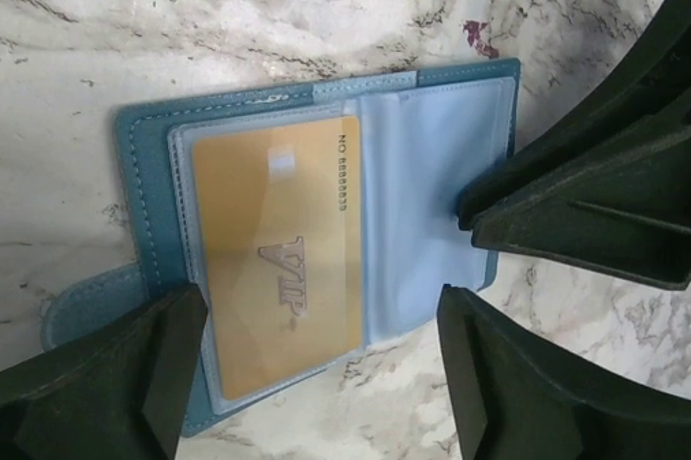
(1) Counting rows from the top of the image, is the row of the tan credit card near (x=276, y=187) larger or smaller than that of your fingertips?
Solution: smaller
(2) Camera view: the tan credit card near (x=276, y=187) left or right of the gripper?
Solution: left
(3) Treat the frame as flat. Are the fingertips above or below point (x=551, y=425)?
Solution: above
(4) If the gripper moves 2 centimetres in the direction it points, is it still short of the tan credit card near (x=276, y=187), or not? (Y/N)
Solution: Y
